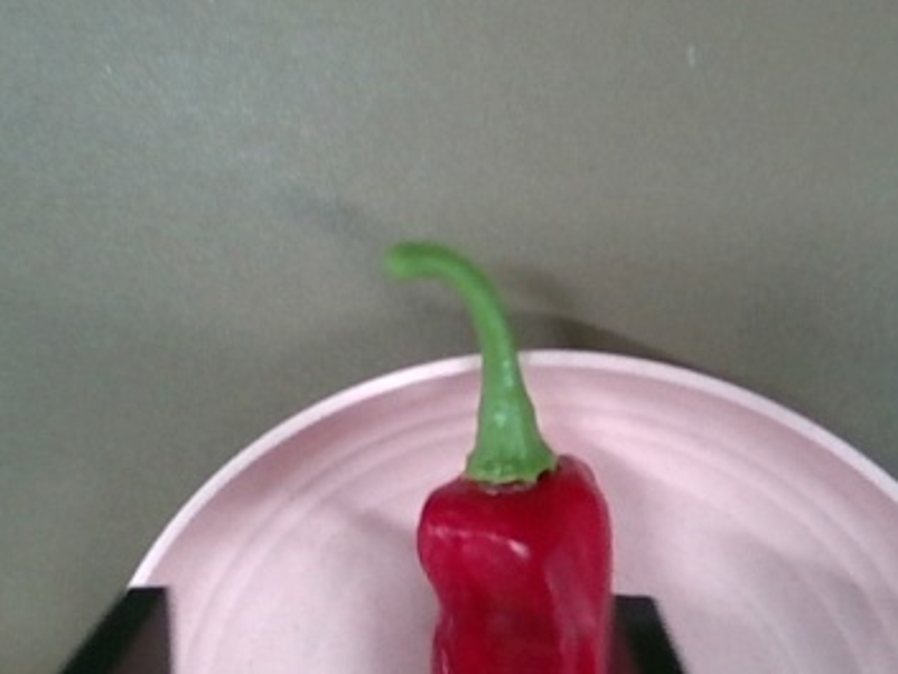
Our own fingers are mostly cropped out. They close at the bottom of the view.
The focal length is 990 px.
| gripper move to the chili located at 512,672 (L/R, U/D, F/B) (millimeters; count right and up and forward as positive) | (+21, -5, +9) |
